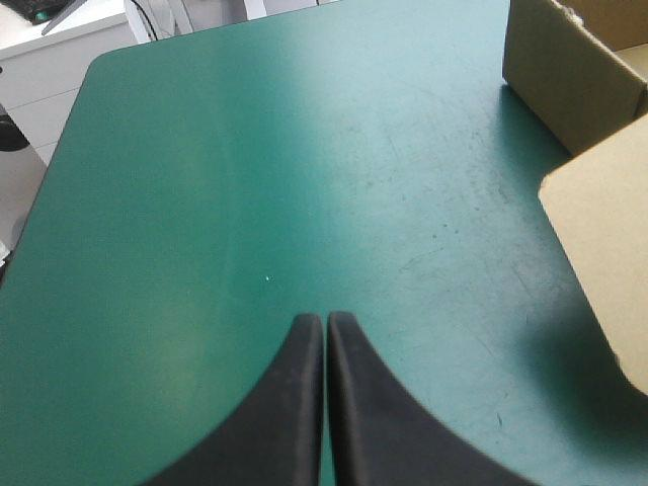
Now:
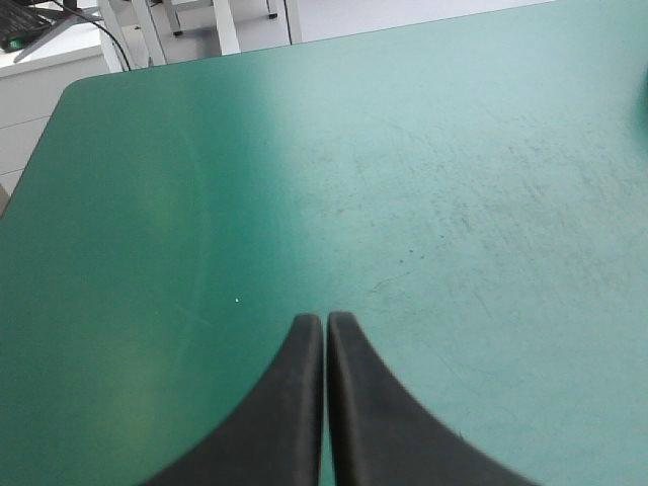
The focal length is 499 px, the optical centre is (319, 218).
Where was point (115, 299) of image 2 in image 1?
[149, 277]
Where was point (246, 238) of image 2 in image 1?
[275, 214]
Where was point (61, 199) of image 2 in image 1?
[92, 177]
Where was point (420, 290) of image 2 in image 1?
[455, 266]
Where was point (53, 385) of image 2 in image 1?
[93, 363]
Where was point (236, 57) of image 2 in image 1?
[261, 21]
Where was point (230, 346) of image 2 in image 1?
[262, 325]
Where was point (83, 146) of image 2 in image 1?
[111, 122]
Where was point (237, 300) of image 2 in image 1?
[267, 278]
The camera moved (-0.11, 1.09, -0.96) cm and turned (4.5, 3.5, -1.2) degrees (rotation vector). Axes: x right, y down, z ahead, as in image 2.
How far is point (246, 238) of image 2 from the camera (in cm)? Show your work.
Same point in image 1: (275, 214)
Lens distortion: small
Corrected for the turn = (275, 214) rotated by (-4.5, -3.5, 1.2) degrees = (244, 252)
Disparity in y = 252 - 238 = 14 px
Pixels from centre = 252 - 218 = 34 px
Depth = (focal length * move down - pixels from centre * move ahead) / disparity = (499 * 1.09 - 34 * (-0.96)) / 14 = (543.91 - (-32.64)) / 14 = 576.55 / 14 = 41.2 cm
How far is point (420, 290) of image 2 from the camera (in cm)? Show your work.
Same point in image 1: (455, 266)
Lens distortion: small
Corrected for the turn = (455, 266) rotated by (-4.5, -3.5, 1.2) degrees = (423, 307)
Disparity in y = 307 - 290 = 17 px
Pixels from centre = 307 - 218 = 89 px
Depth = (focal length * move down - pixels from centre * move ahead) / disparity = (499 * 1.09 - 89 * (-0.96)) / 17 = (543.91 - (-85.44)) / 17 = 629.35 / 17 = 37.0 cm
